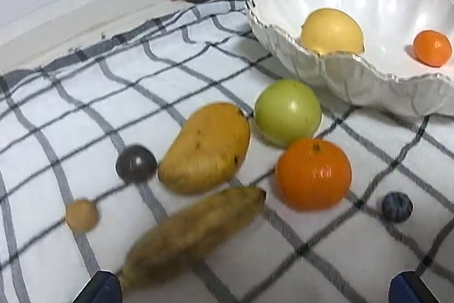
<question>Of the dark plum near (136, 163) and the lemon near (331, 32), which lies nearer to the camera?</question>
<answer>The dark plum.</answer>
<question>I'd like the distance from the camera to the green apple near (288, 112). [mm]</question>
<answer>That's 232 mm.</answer>
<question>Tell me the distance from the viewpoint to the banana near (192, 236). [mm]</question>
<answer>Approximately 179 mm.</answer>
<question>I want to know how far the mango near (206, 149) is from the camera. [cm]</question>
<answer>Estimated at 21.3 cm.</answer>
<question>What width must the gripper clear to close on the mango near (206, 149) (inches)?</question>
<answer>Something like 1.8 in.</answer>
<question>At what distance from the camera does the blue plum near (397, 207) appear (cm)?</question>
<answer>I'd estimate 20.5 cm.</answer>
